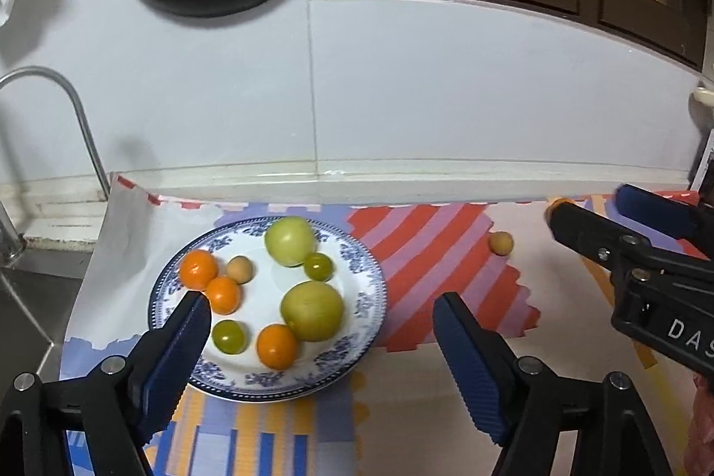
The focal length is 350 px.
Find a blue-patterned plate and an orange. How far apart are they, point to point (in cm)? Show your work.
Blue-patterned plate: pixel (239, 377), depth ≈ 23.4 cm
Orange: pixel (277, 344), depth ≈ 23.9 cm
Difference across the image ≈ 4.0 cm
Depth difference = 23.9 - 23.4 = 0.5 cm
Straight-line distance = √(difference across the image² + depth difference²) = √(4.0² + 0.5²) = 4.0 cm
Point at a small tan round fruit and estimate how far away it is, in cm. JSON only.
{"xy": [239, 268], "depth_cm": 31.8}
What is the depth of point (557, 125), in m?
0.359
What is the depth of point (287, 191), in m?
0.407
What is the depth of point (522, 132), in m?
0.369
